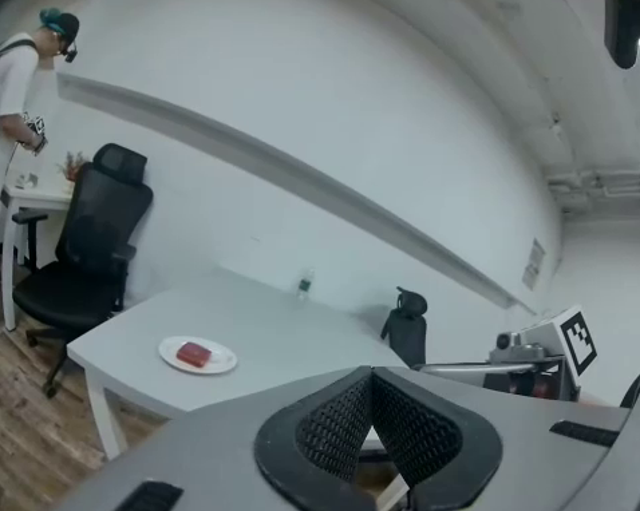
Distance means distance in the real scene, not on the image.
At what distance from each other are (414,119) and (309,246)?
3.596 feet

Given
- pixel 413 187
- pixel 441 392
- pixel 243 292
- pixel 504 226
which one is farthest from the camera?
pixel 504 226

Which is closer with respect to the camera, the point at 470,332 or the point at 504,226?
the point at 504,226

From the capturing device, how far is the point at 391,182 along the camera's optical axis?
44.93 inches

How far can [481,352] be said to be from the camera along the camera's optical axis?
5.246 ft

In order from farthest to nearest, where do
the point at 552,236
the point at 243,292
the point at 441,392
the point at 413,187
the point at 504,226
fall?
1. the point at 552,236
2. the point at 504,226
3. the point at 413,187
4. the point at 243,292
5. the point at 441,392

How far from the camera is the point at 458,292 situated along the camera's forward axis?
57.30 inches

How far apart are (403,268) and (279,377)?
116.5cm

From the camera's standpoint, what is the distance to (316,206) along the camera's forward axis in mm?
1233

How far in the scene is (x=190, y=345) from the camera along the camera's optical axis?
1.354 ft

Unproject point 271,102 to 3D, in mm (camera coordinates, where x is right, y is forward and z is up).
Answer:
(-300, 997, 839)

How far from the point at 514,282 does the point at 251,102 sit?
260.4 cm

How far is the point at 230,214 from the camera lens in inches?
45.97

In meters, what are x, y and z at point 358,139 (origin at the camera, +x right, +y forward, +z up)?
(0.199, 1.089, 0.681)

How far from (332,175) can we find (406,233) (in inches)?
25.81

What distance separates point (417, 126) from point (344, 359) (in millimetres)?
1439

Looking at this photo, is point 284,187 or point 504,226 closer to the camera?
point 284,187

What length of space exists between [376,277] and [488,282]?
4.007 ft

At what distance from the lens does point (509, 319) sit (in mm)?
1634

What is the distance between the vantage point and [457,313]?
1.480 meters

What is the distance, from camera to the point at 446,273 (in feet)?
4.650

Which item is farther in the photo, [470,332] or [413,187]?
[470,332]

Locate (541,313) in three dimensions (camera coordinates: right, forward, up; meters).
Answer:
(2.857, 1.602, -0.743)
